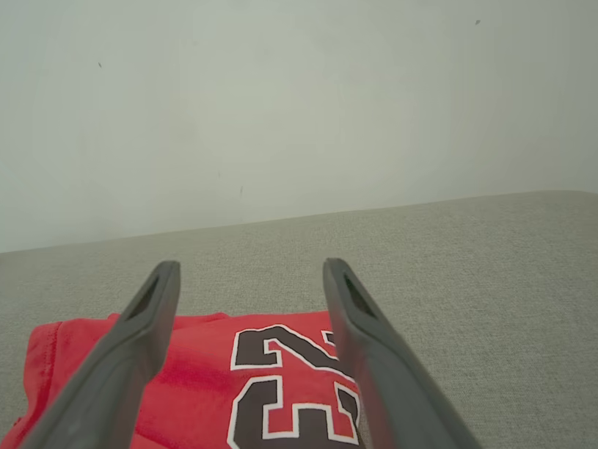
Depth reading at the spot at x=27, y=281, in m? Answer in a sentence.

The camera is separated from the spot at x=27, y=281 by 0.397 m.

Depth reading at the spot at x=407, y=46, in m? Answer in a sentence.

The camera is separated from the spot at x=407, y=46 by 0.546 m.

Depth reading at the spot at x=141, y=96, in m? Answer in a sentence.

The camera is separated from the spot at x=141, y=96 by 0.581 m.

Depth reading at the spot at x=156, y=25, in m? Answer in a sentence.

The camera is separated from the spot at x=156, y=25 by 0.544 m.

